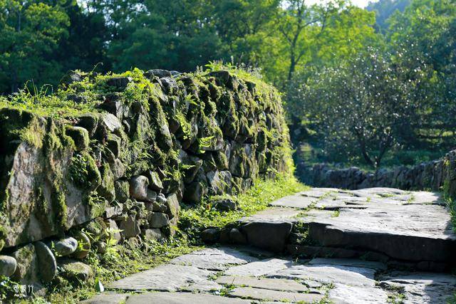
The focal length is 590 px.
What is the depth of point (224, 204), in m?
8.00
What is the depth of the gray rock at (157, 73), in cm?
766.8
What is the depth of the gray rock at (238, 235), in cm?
687.1
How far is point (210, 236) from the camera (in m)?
6.94
